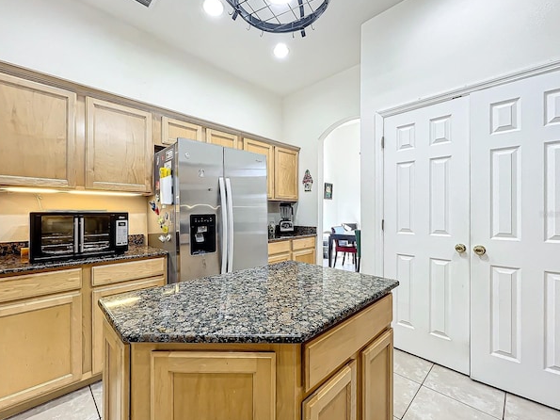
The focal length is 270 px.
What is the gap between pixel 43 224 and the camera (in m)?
1.77

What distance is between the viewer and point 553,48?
5.60 feet

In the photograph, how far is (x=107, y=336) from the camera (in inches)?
36.6

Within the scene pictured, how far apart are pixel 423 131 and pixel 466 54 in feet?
1.94

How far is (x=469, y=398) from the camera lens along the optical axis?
1770mm

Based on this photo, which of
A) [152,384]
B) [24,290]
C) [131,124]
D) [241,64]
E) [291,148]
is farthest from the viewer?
[291,148]

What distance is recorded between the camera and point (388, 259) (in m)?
2.42

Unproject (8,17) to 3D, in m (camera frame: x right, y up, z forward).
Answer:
(-2.09, 1.48, 2.02)

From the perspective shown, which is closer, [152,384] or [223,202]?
[152,384]

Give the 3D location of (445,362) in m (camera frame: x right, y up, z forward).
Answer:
(1.30, -1.20, 2.11)

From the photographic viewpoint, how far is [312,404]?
2.57 ft

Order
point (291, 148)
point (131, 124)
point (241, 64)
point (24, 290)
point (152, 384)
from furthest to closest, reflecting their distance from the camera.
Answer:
point (291, 148) > point (241, 64) > point (131, 124) > point (24, 290) > point (152, 384)

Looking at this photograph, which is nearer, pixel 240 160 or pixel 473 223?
pixel 473 223

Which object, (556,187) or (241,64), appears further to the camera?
(241,64)

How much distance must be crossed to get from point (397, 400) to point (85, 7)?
4.02 metres

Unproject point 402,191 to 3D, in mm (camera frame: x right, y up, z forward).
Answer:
(1065, 159, 2346)

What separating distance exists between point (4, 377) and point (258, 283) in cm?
168

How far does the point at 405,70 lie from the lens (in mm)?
2330

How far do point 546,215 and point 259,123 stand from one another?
3.28 m

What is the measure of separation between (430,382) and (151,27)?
3985 millimetres

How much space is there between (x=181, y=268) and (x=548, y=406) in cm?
265

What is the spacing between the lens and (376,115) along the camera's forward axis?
8.18 ft

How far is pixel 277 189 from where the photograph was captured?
375 cm
